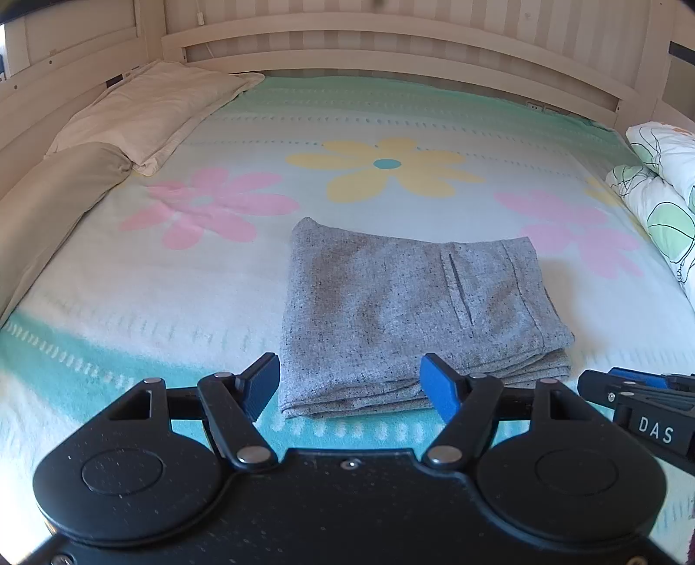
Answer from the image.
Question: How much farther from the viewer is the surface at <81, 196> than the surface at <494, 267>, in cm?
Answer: 6.8 centimeters

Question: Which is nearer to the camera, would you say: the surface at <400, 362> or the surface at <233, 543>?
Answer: the surface at <233, 543>

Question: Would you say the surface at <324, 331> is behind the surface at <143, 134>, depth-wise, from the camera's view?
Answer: no

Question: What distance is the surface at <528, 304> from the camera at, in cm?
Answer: 28.6 centimeters

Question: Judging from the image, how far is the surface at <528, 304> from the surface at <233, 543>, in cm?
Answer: 31.4 centimeters

